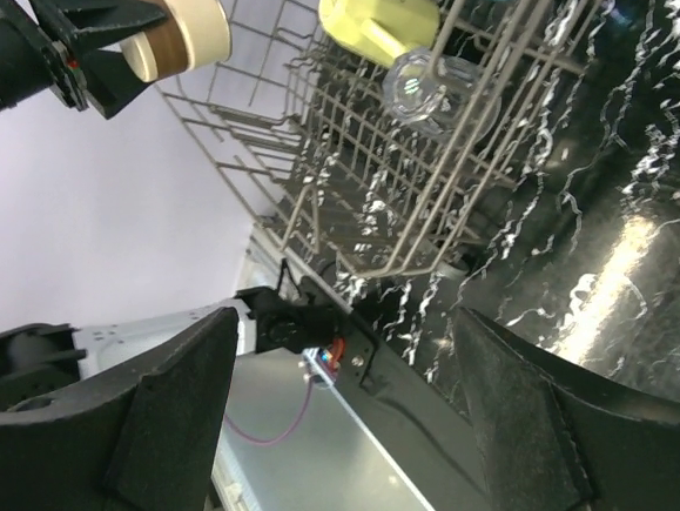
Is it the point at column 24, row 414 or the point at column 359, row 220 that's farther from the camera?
Of the point at column 24, row 414 and the point at column 359, row 220, the one sitting further away is the point at column 359, row 220.
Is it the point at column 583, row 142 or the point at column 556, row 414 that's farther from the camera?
Of the point at column 583, row 142 and the point at column 556, row 414, the one sitting further away is the point at column 583, row 142.
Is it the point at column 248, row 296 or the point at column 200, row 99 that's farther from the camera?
Of the point at column 248, row 296 and the point at column 200, row 99, the one sitting further away is the point at column 200, row 99.
